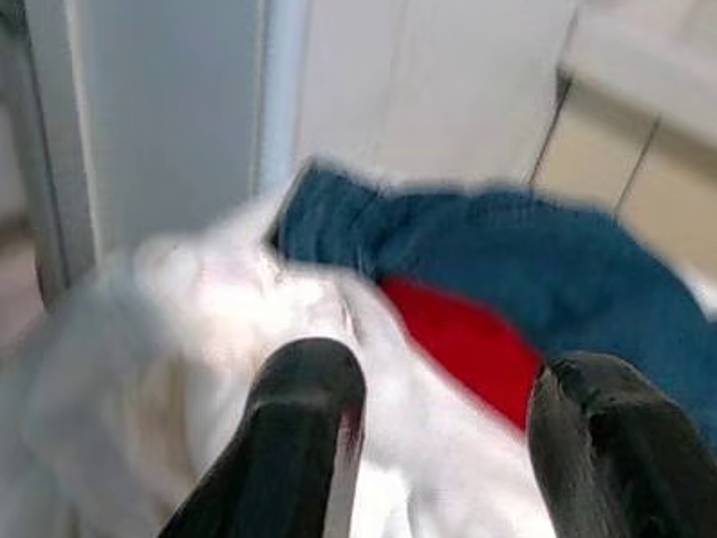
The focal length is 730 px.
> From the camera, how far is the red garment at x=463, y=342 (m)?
0.272
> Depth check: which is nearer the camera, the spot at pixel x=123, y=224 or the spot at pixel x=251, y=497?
spot at pixel x=251, y=497
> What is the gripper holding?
Nothing clearly; its jaws are open.
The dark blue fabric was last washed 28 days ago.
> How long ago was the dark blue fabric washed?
28 days ago
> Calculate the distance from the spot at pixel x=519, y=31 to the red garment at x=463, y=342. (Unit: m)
0.196
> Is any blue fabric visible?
Yes, there is dark blue fabric in view.
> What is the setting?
It looks like an indoor space with a pile of fabric in front of pale panels.
